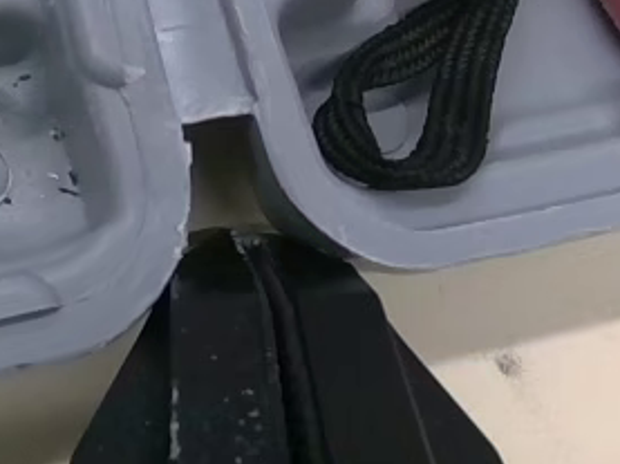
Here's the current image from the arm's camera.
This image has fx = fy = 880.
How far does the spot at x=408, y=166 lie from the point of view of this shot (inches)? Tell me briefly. The depth of the spot at x=408, y=166 is 3.5in.
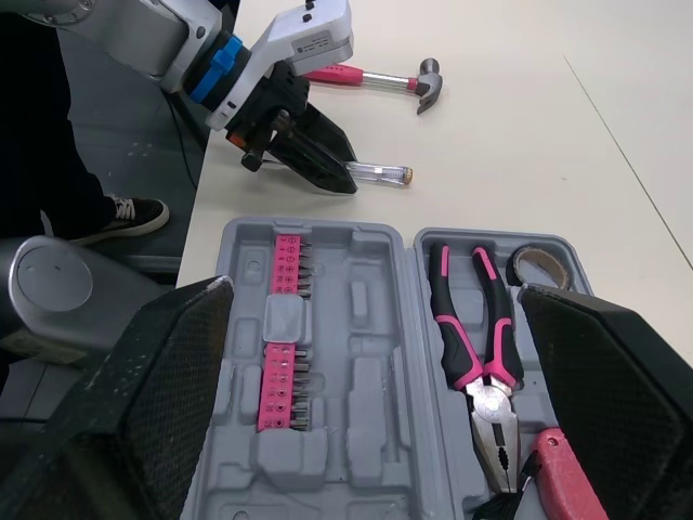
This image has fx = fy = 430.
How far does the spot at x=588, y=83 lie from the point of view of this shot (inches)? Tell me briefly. The depth of the spot at x=588, y=83 is 18.4in.
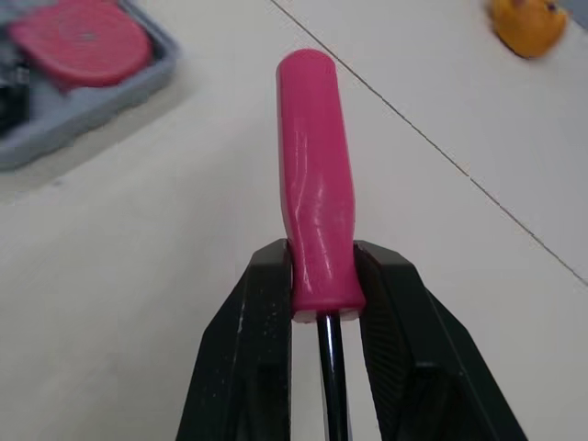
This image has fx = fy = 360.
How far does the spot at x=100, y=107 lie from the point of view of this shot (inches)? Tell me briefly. The depth of the spot at x=100, y=107 is 7.1in.
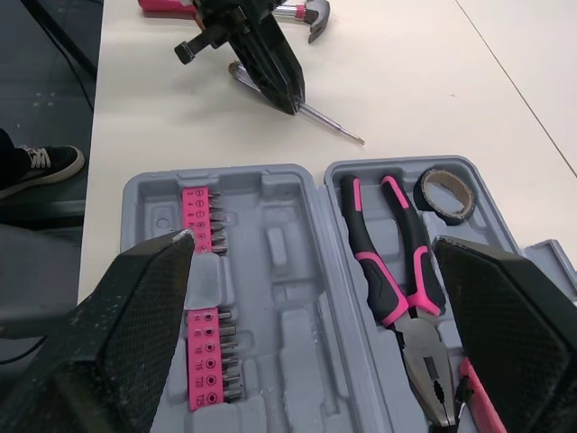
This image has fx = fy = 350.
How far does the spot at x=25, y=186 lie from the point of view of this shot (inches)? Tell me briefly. The depth of the spot at x=25, y=186 is 39.6in.
